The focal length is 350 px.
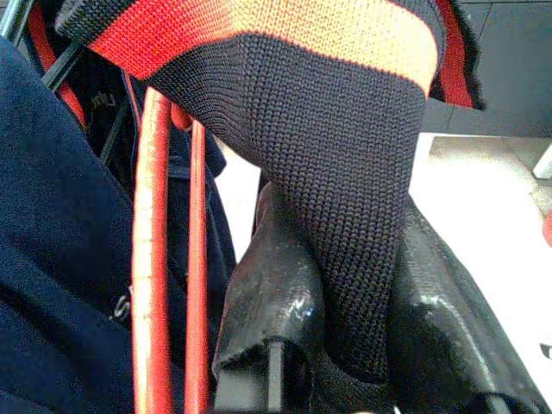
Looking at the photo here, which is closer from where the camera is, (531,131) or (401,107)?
(401,107)

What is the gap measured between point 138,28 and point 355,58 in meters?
0.043

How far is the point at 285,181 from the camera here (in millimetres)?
60

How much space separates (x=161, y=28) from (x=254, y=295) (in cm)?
5.4

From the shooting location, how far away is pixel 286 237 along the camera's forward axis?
0.203 feet

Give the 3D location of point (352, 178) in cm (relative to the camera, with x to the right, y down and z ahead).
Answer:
(1.3, -0.4, 5.8)

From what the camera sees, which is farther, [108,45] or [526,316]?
[526,316]

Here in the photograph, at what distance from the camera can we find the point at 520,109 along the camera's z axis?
85.7 centimetres

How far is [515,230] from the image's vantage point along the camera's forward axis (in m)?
0.946

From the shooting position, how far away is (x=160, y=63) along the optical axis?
0.238 ft

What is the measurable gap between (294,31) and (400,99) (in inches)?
0.88

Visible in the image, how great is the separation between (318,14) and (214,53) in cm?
2.1

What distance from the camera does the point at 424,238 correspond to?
61 millimetres

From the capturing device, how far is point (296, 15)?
61 mm

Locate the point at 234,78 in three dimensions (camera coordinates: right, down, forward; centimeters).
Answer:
(-0.7, -2.2, 6.3)

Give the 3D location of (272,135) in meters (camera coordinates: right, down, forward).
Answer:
(0.000, -0.011, 0.060)

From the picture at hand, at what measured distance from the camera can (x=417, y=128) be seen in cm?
6.2

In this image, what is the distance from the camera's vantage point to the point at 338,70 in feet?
0.196

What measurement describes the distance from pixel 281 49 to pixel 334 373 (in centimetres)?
5.8

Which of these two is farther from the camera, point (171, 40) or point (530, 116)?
point (530, 116)
